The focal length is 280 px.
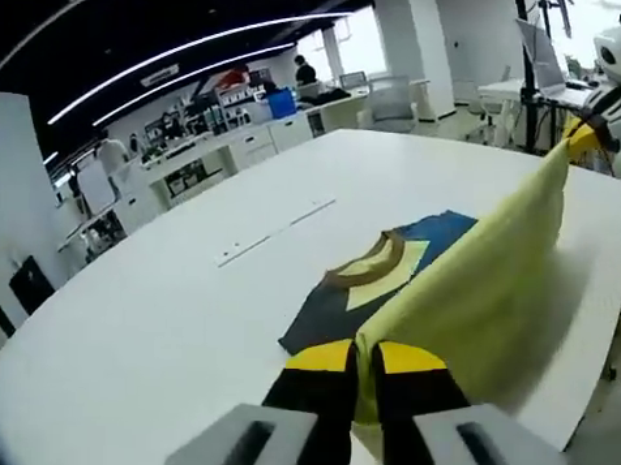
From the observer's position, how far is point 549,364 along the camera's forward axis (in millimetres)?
171

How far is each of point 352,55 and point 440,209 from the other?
6434mm

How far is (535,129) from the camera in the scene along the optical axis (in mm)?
664

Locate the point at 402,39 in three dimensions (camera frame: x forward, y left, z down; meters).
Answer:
(3.616, -1.393, -3.264)

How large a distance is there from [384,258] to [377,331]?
281 mm

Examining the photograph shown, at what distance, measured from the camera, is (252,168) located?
107.3 centimetres

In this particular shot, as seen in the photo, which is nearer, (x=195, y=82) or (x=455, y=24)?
(x=455, y=24)

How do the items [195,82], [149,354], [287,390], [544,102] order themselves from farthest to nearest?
[195,82]
[544,102]
[149,354]
[287,390]

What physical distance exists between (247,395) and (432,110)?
14.351ft

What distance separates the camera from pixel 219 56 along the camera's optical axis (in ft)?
18.36

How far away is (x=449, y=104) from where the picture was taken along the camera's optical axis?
4058 mm

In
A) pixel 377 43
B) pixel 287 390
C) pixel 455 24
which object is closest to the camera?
pixel 287 390

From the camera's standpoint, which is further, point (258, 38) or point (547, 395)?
point (258, 38)

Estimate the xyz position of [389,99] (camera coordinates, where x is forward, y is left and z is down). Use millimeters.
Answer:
(2618, -799, -1430)

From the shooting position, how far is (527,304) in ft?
0.78

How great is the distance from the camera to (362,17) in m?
4.65

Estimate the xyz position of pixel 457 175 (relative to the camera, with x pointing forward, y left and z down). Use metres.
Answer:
(0.543, -0.324, -0.130)

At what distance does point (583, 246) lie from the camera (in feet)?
0.82

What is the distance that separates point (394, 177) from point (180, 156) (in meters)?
2.66

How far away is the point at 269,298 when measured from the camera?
0.41 meters

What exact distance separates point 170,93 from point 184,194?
3.19 meters

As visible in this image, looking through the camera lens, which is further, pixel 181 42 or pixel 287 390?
pixel 181 42

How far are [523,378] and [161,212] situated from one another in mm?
2474
